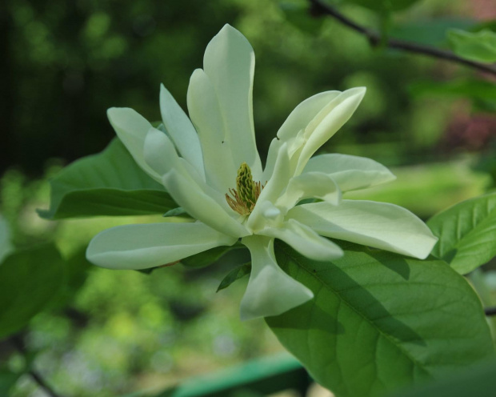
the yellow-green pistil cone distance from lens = 42.8 cm
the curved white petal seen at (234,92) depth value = 41.9 cm
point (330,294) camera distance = 37.2 cm
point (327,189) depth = 36.4 cm
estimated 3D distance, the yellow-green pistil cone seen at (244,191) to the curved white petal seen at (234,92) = 5.2 cm
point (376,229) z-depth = 37.8 cm
